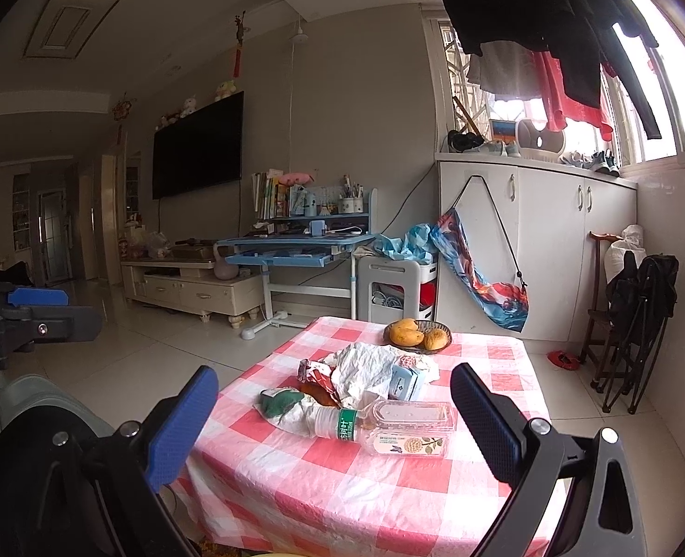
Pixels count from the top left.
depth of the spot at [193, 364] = 1275 millimetres
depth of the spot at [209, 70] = 1803 millimetres
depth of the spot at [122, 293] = 2547 millimetres
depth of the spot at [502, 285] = 1207 millimetres
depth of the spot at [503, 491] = 194 millimetres
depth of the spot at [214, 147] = 1862 millimetres
